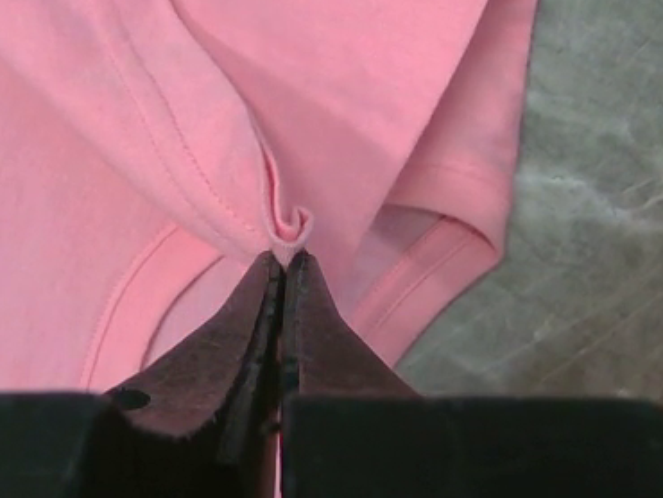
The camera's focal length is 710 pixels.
**Depth estimate for the surface at (402,56), please. Round it. Write numbers in words.**
Twenty-one centimetres.

**How far off is the surface at (353,34) from whoever took this picture? Round it. Write numbers in words.**
Twenty-one centimetres.

**Camera-to-surface at (206,371) range? Round it. Write numbers in words.**
Nine centimetres.

**Please tell me whether the surface at (638,95) or the surface at (128,88) is farther from the camera.**
The surface at (638,95).

**how far the surface at (128,88) from the surface at (353,34)
Round it. Write numbers in words.**
Seven centimetres.

**What is the distance between the camera and the surface at (653,29)? Round it. Write numbers in words.**
Twenty-three centimetres.

**Determine the distance from the surface at (25,371) to the surface at (638,95). Round it. Write numbers in words.**
Twenty-two centimetres.

